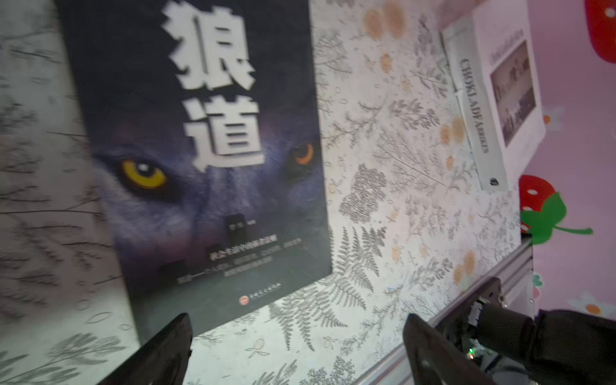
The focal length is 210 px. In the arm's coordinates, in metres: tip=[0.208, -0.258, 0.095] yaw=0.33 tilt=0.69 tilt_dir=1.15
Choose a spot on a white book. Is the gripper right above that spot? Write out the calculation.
White book: pixel (486, 27)
Going straight down, the gripper lands at: (245, 276)
Gap right in the image ≈ 0.310 m
Gap up in the image ≈ 0.272 m
Image right, in the arm's axes = (cos(yaw), sin(yaw)) = (cos(0.33), sin(0.33)) = (0.946, 0.324)
Image up, in the arm's axes = (-sin(yaw), cos(yaw)) = (-0.324, 0.946)
Move = gap right × image right + gap up × image up = 0.310 × (0.946, 0.324) + 0.272 × (-0.324, 0.946) = (0.205, 0.358) m
Target = tip + move = (0.208, -0.258) + (0.205, 0.358) = (0.413, 0.100) m
Distance to move = √(0.205² + 0.358²) = 0.413 m
Lined up (within 0.02 m)? 0.413 ≥ 0.02, so no
